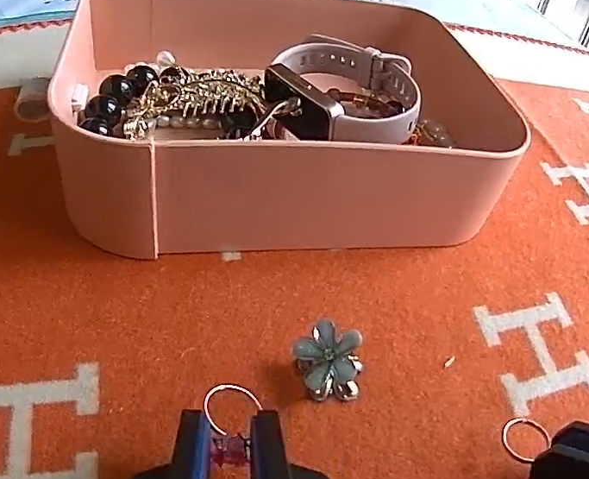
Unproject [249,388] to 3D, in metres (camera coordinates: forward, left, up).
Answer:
(0.150, 0.013, -0.043)

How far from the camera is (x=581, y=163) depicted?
0.276 m

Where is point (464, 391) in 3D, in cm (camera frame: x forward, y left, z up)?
(16.1, -5.6, -4.8)

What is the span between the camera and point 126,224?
0.164 meters

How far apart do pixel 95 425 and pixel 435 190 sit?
0.133 meters

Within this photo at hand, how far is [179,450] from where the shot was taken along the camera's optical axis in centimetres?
10.0

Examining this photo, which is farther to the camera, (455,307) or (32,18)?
(32,18)

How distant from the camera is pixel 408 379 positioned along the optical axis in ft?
0.527

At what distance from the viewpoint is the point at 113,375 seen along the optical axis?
5.68 inches

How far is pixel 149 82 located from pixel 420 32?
14.2 cm

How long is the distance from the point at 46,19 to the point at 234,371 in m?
0.270

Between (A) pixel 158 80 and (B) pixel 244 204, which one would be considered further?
(A) pixel 158 80

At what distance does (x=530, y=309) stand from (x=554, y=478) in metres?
0.080

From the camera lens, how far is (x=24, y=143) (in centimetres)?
20.8

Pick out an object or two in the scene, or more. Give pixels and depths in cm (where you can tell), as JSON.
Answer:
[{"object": "pale watch", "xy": [345, 89]}, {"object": "flower-shaped clip", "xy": [329, 365], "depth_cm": 14.8}, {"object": "pink box", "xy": [315, 197], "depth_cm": 17.2}, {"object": "red-stoned ring", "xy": [230, 421]}]

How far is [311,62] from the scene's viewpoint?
0.239 m

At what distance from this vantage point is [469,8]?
43.0 centimetres

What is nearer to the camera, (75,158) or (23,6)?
(75,158)
